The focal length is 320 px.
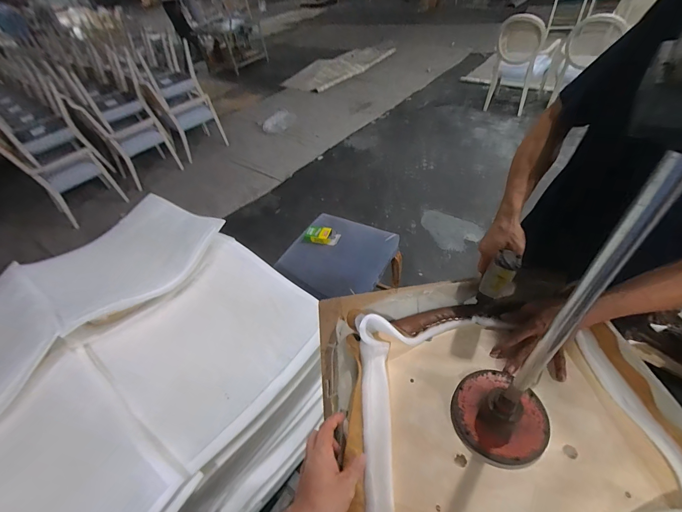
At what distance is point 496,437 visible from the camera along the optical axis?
0.510 metres

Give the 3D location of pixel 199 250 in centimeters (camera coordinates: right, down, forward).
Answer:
(-51.2, -1.9, 114.1)

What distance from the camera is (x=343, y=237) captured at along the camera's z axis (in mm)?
1466

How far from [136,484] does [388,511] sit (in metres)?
0.606

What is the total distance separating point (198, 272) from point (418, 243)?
5.402 ft

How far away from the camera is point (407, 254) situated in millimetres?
2281

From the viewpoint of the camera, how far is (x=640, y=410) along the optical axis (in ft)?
1.691

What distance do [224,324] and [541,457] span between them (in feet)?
2.901

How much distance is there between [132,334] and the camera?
0.978 metres

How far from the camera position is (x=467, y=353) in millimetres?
624

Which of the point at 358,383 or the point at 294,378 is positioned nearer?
the point at 358,383

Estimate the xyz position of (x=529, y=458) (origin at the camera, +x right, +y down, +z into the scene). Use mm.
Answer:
(291, 313, 487)

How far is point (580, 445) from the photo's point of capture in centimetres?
49.5

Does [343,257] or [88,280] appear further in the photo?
[343,257]

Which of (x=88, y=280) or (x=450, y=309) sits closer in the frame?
(x=450, y=309)

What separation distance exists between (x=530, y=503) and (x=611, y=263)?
394 millimetres

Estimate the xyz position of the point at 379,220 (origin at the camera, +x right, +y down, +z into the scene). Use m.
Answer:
(0.314, -0.289, 2.596)

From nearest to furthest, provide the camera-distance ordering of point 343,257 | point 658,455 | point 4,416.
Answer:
point 658,455 → point 4,416 → point 343,257

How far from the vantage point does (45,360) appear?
0.871 m

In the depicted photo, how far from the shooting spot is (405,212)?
2.608 metres

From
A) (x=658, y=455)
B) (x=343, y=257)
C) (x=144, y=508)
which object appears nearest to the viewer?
(x=658, y=455)

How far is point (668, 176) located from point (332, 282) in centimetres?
116.3

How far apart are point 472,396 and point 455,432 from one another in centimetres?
6.8
